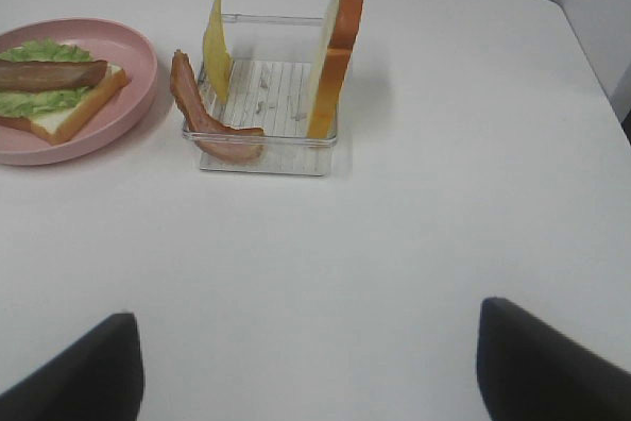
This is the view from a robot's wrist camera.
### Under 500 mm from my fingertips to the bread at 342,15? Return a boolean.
True

